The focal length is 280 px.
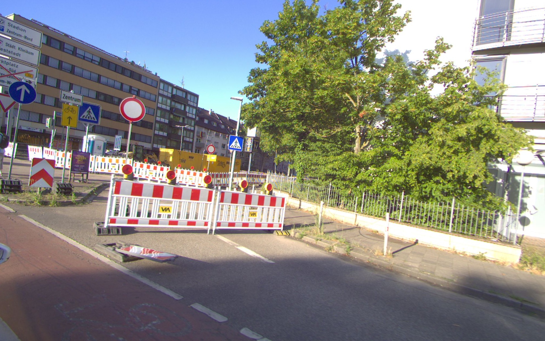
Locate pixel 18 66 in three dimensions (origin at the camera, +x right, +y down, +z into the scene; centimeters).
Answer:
(-1054, -446, 1158)

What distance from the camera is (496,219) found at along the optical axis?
29.6 feet

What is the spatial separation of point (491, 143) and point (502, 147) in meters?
0.34

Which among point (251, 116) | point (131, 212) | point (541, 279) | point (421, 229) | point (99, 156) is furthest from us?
point (99, 156)

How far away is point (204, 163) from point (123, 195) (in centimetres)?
3408

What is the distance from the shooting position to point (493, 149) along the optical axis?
743 cm

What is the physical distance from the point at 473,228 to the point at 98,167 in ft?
73.2

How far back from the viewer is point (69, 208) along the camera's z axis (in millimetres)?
7318

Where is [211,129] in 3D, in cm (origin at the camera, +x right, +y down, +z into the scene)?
(-1660, -1239, 7425)

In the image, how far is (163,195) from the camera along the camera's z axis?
593cm

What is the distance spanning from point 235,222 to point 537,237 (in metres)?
10.9

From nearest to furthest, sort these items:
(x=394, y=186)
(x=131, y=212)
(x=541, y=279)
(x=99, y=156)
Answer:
(x=541, y=279)
(x=131, y=212)
(x=394, y=186)
(x=99, y=156)

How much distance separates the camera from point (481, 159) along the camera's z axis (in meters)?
7.62

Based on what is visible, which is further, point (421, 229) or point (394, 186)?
point (394, 186)

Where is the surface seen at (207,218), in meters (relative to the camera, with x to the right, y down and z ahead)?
(-2.07, 1.21, 8.76)

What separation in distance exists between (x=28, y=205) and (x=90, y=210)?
1.38 meters

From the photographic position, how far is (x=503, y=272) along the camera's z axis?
6.10 m

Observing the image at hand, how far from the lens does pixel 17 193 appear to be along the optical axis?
752cm

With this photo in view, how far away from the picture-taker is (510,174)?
9.20m

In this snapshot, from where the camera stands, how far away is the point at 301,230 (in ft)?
26.6

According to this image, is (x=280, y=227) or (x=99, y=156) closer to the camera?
(x=280, y=227)

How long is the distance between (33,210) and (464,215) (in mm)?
11230
